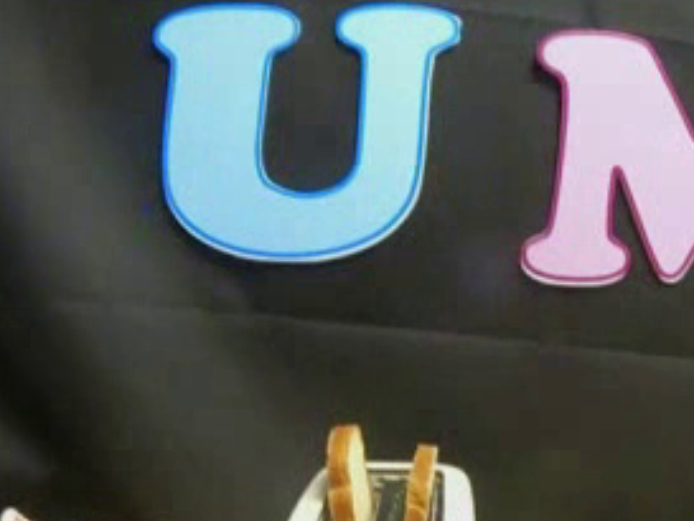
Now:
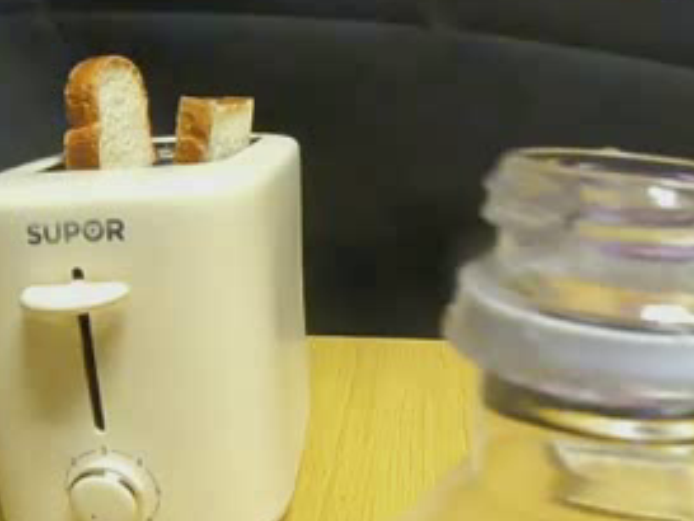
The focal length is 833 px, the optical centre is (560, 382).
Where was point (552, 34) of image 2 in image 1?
[643, 345]
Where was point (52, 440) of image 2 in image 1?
out of view
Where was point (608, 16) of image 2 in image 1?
[686, 327]
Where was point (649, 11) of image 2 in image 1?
out of view
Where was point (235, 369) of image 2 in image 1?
out of view
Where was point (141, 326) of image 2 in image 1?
out of view
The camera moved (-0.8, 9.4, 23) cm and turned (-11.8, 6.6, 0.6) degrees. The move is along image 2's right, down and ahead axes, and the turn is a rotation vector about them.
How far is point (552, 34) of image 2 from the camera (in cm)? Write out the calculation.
Same point in image 1: (643, 345)
Lens distortion: too large to triangulate
Estimated depth ≈ 60.6 cm
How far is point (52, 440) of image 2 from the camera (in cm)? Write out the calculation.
Same point in image 1: out of view, so can't triangulate
Estimated depth ≈ 25.9 cm
